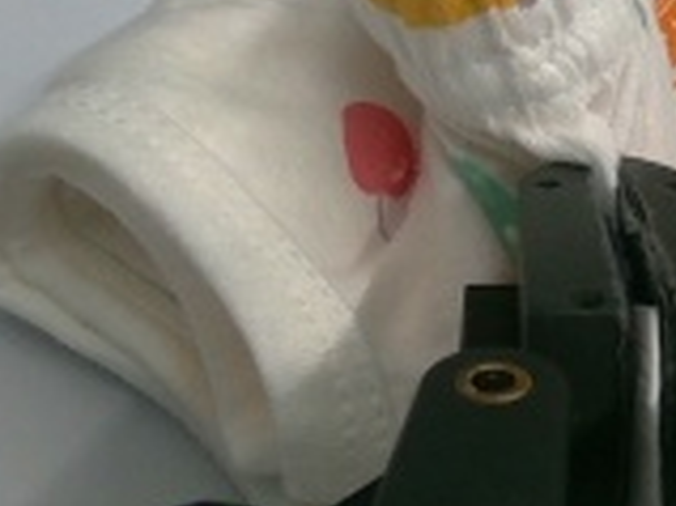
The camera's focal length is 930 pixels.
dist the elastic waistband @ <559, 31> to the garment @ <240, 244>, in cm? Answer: 4.0 cm
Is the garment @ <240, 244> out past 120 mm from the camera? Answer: no
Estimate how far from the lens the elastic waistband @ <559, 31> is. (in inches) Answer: 3.7 in
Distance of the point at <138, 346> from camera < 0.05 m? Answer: no
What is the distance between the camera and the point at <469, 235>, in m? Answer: 0.098 m
